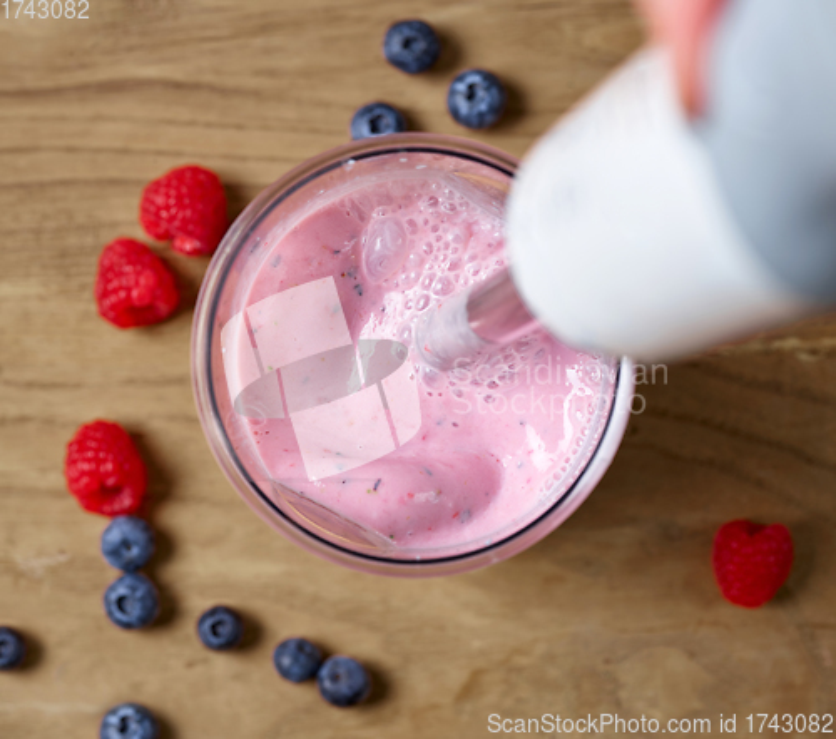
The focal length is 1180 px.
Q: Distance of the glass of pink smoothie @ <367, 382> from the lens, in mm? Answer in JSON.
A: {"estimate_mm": 256}
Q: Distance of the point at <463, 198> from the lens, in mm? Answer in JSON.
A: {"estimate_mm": 257}
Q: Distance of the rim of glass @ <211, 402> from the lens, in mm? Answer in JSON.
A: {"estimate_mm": 259}
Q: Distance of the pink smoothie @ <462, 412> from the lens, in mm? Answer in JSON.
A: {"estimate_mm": 254}
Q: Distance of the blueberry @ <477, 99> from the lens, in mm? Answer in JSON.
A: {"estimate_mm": 273}
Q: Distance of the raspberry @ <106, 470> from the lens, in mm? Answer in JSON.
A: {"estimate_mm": 273}
